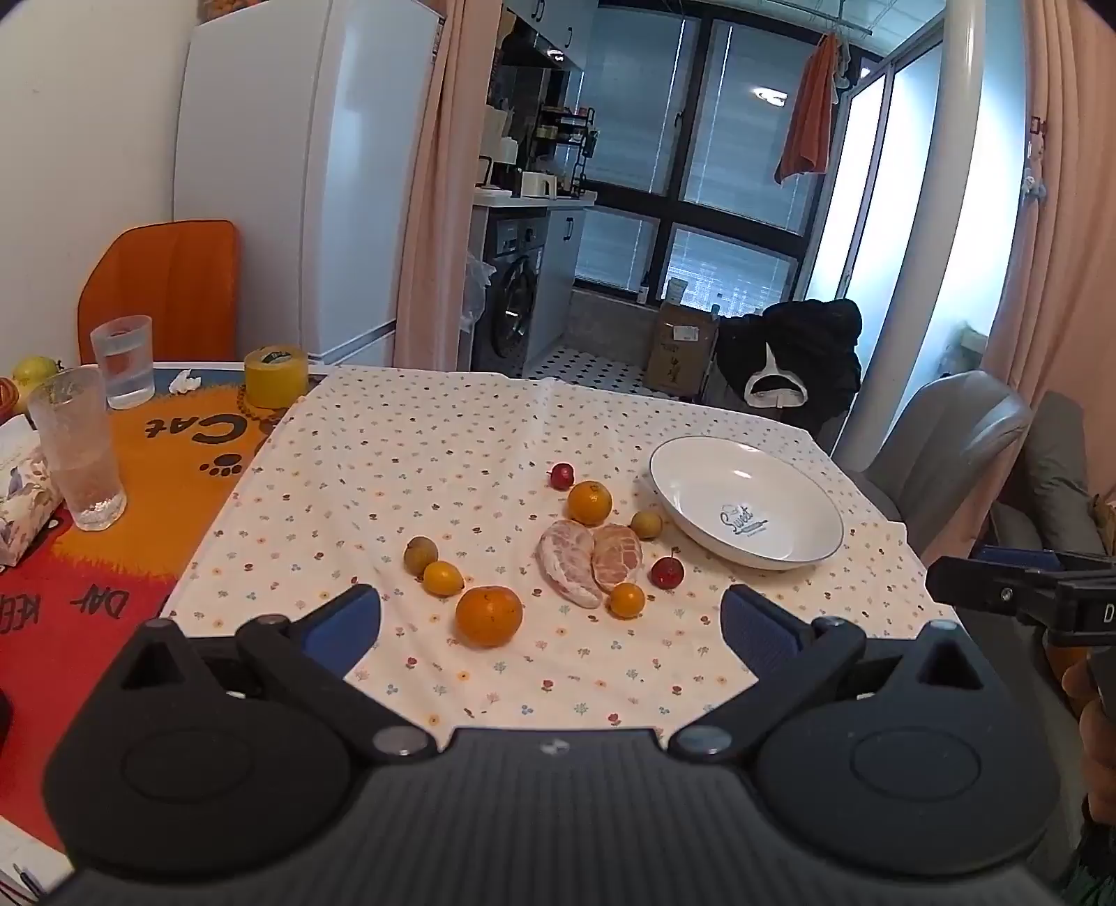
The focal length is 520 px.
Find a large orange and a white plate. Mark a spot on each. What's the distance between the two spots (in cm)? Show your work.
Large orange: pixel (489, 611), depth ≈ 31.1 cm
White plate: pixel (745, 504), depth ≈ 52.1 cm
Offset in the image plane ≈ 24.7 cm
Depth offset = 52.1 − 31.1 = 21.0 cm
Straight-line distance = √(offset in the image plane² + depth offset²) = √(24.7² + 21.0²) = 32.4 cm
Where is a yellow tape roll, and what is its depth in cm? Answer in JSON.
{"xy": [277, 372], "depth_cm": 52.4}
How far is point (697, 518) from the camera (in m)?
0.484
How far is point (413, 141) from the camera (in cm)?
106.9
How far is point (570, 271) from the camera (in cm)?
277.3
